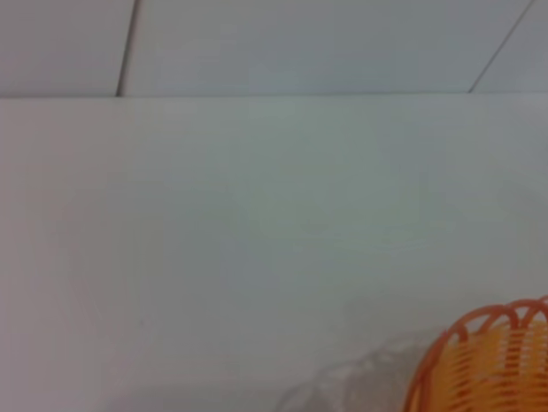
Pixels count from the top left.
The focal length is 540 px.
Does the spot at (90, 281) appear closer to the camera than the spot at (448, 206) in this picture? Yes
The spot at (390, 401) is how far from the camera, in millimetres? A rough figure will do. Approx. 257 millimeters
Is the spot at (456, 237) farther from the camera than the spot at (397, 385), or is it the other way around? The spot at (456, 237)
